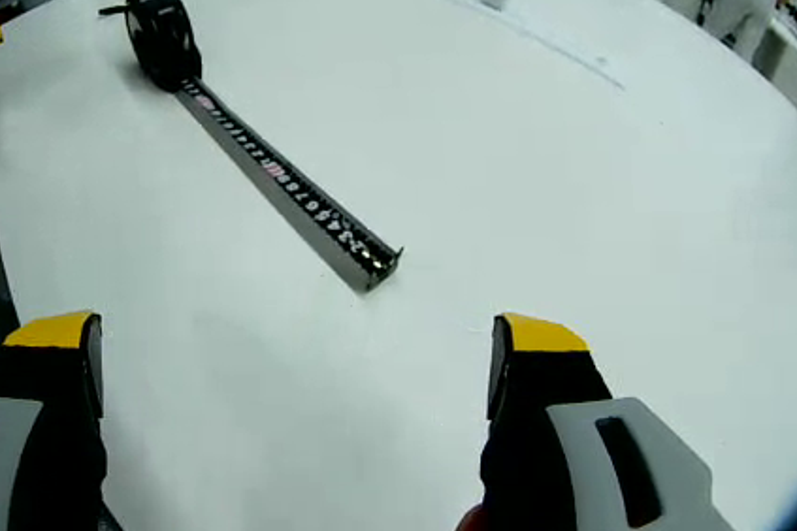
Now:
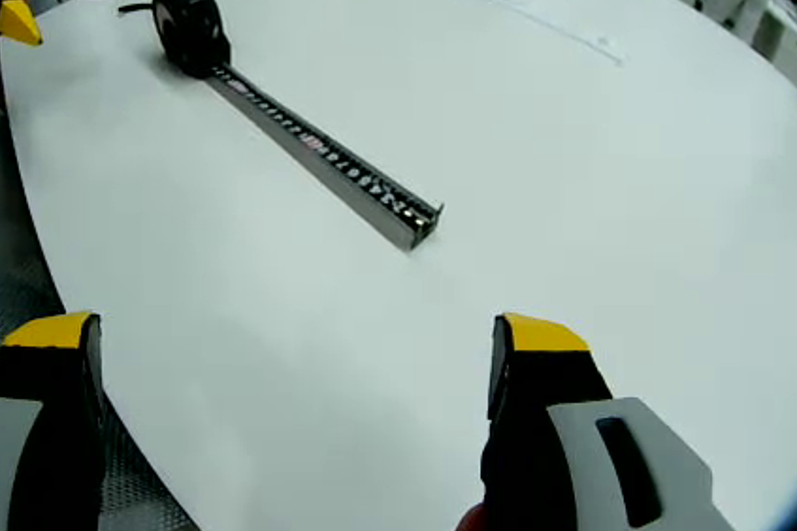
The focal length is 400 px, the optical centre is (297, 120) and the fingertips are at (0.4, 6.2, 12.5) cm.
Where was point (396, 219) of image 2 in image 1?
[352, 260]
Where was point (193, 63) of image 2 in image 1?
[163, 75]
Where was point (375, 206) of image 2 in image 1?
[332, 244]
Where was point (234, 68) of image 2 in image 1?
[203, 82]
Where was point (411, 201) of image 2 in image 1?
[370, 241]
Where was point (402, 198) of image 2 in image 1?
[360, 237]
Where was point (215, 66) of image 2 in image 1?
[185, 80]
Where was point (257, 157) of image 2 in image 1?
[221, 176]
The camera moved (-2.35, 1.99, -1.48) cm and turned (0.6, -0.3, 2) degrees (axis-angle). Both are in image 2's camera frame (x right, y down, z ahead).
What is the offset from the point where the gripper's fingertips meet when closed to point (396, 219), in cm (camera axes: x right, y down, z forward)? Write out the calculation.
Match in image 1: (352, 260)
Lens distortion: small
Without the rotation = (352, 260) rotated by (-0.6, 0.3, -2) degrees = (359, 263)
Parallax in y = 263 − 219 = 44 px
Pixels from centre = 263 − 120 = 143 px
Depth = (focal length × move down − pixels from centre × move ahead) ÷ parallax = (400 × 1.99 − 143 × (-1.48)) ÷ 44 = (796 − (-211.64)) ÷ 44 = 1007.64 ÷ 44 = 22.9 cm
Right of the camera ≈ 6.0 cm
Down from the camera ≈ 5.9 cm
From the fingertips = (right, down, depth) − fingertips = (6.0, 5.9, 22.9) − (0.4, 6.2, 12.5) = (5.6, -0.3, 10.4) cm
Is that point where the fingertips would close? no
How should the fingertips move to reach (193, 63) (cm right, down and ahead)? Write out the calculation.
Match in image 1: (163, 75)
Lens distortion: too large to triangulate
Estimated depth ≈ 34.8 cm
Right of the camera ≈ -9.4 cm
Down from the camera ≈ -5.2 cm
From the fingertips = (right, down, depth) − fingertips = (-9.4, -5.2, 34.8) − (0.4, 6.2, 12.5) = (-9.8, -11.4, 22.3) cm
Is that point where the fingertips would close? no
